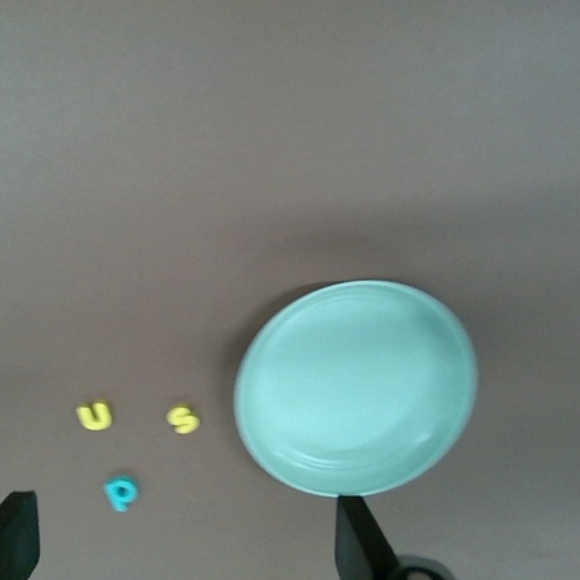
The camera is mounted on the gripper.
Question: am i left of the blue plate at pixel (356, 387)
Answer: yes

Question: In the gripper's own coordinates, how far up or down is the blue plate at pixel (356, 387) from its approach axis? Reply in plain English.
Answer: The up/down move of the end effector in its own frame that lines it up with the blue plate at pixel (356, 387) is 31mm down.

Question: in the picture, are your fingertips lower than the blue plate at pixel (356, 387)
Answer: Yes.

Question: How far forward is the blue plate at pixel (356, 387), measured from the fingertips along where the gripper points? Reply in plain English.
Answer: In the gripper's forward direction, the gap from the tips to the blue plate at pixel (356, 387) measures 276mm.

